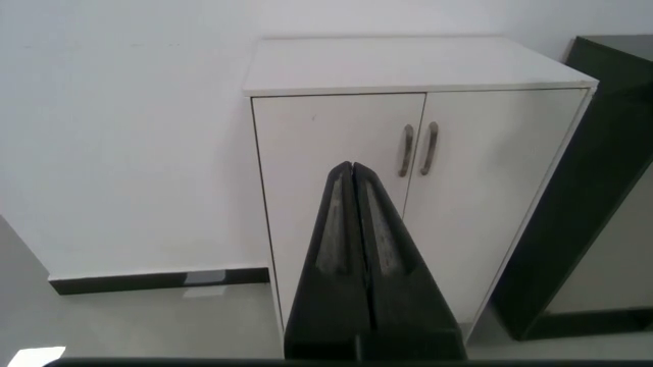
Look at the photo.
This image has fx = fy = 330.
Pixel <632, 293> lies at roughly 77.0 cm from the camera.
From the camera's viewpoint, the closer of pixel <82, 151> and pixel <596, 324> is pixel <82, 151>.
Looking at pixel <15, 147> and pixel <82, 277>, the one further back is pixel <82, 277>.
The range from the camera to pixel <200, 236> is 87.5 cm.
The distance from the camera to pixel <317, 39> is 60.2 cm.
